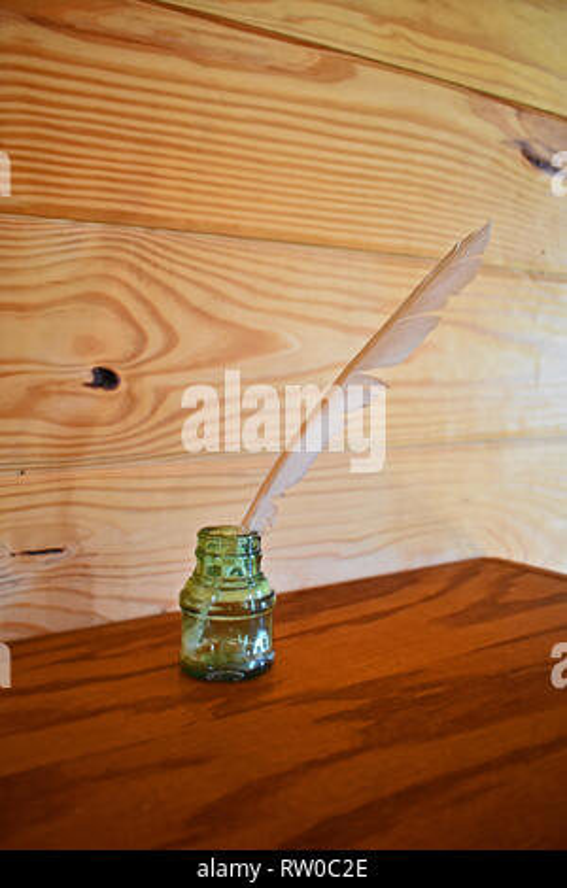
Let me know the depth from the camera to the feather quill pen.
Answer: 541 mm
